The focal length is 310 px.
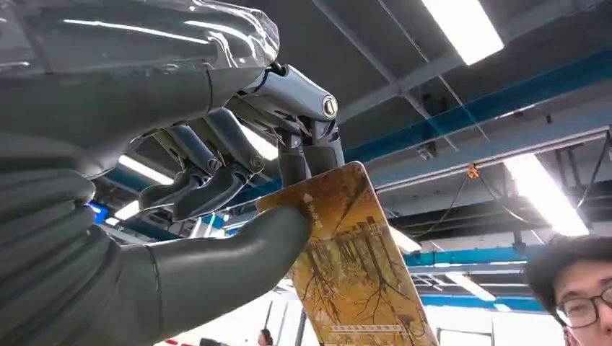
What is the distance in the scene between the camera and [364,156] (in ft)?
8.89

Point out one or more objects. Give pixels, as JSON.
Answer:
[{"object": "card", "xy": [351, 264]}]

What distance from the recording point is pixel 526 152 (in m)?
1.92

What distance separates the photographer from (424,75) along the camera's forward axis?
1961 millimetres

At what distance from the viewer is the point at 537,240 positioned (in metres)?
3.28
